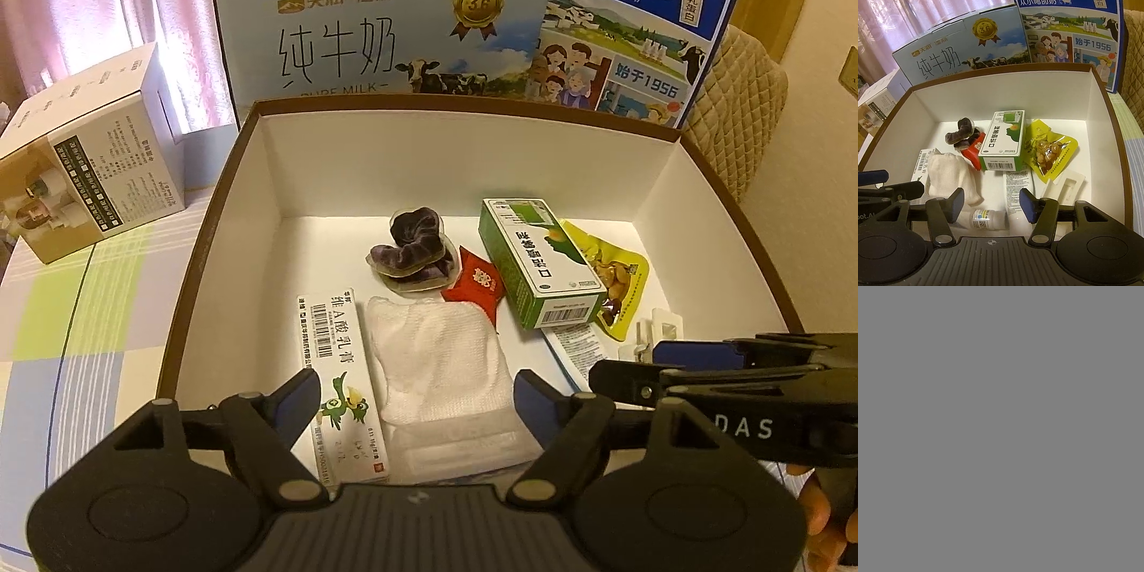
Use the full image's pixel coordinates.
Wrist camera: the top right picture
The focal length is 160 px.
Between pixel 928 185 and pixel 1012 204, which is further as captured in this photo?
pixel 928 185

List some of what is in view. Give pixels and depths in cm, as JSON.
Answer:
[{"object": "green carton", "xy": [1003, 141], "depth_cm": 23.2}, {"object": "brown-rimmed white box", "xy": [1108, 123], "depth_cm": 14.6}, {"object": "small bottle", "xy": [988, 220], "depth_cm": 19.5}, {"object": "purple scrunchie", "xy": [961, 132], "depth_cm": 28.2}, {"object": "yellow snack pouch", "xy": [1049, 149], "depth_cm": 23.9}, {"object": "white plastic insert", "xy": [1064, 187], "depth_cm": 20.0}]

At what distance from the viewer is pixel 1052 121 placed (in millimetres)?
294

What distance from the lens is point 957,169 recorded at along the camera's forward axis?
0.226 meters

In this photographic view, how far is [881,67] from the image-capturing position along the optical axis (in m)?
1.156

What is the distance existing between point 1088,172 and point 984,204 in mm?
163

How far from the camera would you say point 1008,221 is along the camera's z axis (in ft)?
0.643

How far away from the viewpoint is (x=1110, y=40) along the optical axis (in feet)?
0.709

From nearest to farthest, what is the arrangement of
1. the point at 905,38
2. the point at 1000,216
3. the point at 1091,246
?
the point at 1091,246, the point at 1000,216, the point at 905,38

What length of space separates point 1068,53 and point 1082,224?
35.1cm

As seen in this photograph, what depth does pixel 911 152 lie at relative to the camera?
306 mm

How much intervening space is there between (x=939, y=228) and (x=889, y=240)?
2.3cm

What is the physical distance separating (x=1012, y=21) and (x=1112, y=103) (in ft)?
0.854

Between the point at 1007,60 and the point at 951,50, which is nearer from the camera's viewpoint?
the point at 951,50

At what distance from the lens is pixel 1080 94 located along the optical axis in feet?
0.768

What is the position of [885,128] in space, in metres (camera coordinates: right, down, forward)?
(-0.207, -0.029, 0.242)

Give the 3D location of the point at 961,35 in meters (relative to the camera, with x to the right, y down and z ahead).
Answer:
(-0.071, -0.208, 0.261)

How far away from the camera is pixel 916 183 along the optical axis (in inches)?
5.92
